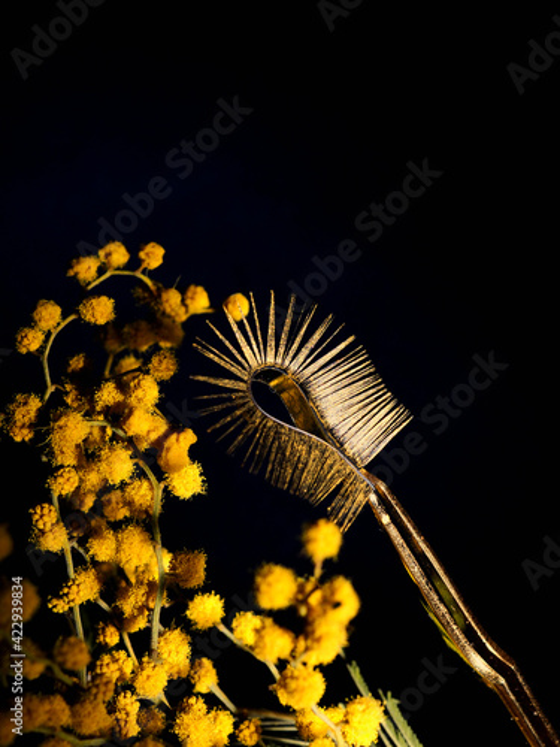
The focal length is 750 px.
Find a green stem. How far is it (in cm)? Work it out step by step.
Pixel: (159, 558)
Endpoints: (141, 459), (156, 658)
Span in the image = √((156 - 141)² + (658 - 459)²) = 200 px
Real span ≈ 3.6 cm
Distance from the camera = focal length × real span / span in the image = 750 × 3.6 / 200 = 13.5 cm
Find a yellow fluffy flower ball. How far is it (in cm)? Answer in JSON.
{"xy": [175, 652], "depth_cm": 13.6}
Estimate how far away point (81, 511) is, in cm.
14.3
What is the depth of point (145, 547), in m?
0.138
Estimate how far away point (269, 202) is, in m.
0.177
